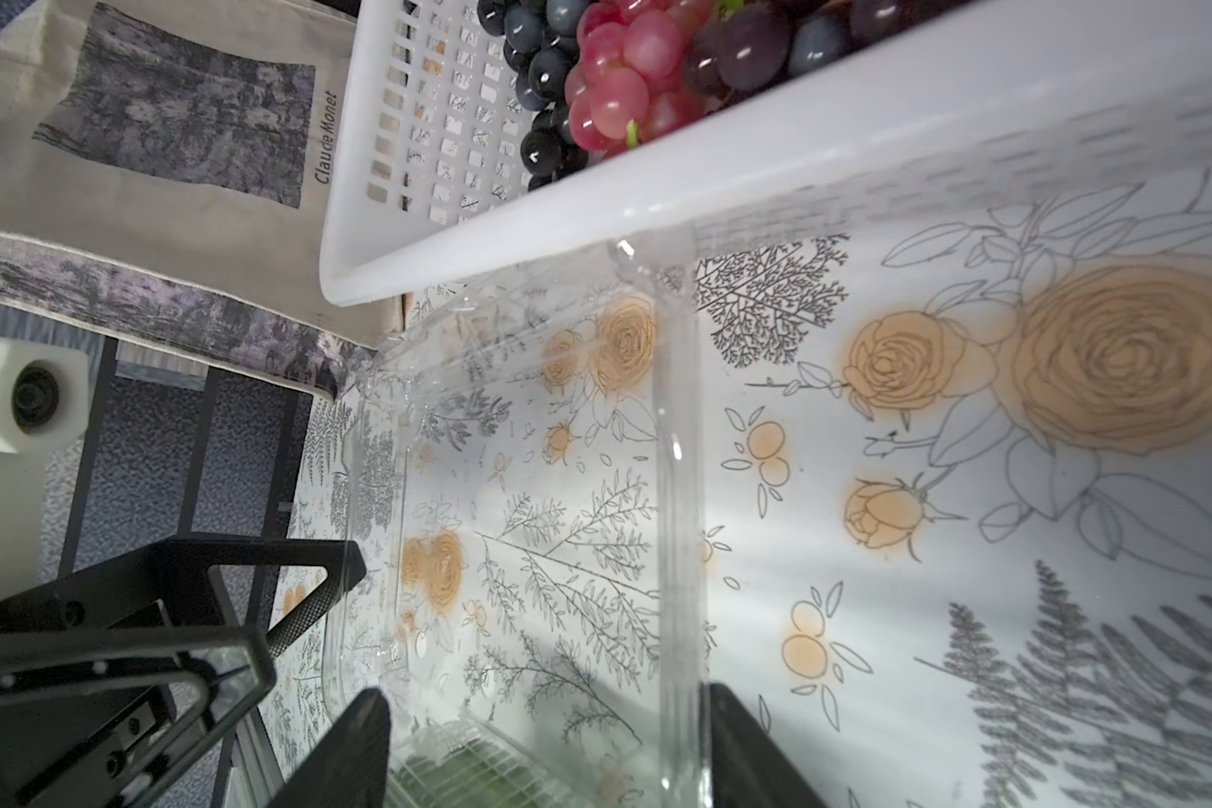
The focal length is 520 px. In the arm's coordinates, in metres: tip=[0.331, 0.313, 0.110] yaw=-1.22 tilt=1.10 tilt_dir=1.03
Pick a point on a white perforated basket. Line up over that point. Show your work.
White perforated basket: at (1101, 75)
Going straight down, the gripper lands at: (796, 671)
Gap right in the picture ≈ 0.086 m
Gap up in the picture ≈ 0.060 m
Picture right, in the arm's axes = (cos(yaw), sin(yaw)) = (cos(-1.22), sin(-1.22)) = (0.344, -0.939)
Picture up, in the arm's axes = (-sin(yaw), cos(yaw)) = (0.939, 0.344)
Move = gap right * picture right + gap up * picture up = 0.086 * (0.344, -0.939) + 0.060 * (0.939, 0.344) = (0.086, -0.060) m
New position = tip + move = (0.331, 0.313) + (0.086, -0.060) = (0.417, 0.253) m
Distance to move = sqrt(0.086^2 + (-0.060)^2) = 0.105 m
Lined up before moving (within 0.02 m)? 0.105 >= 0.02, so no
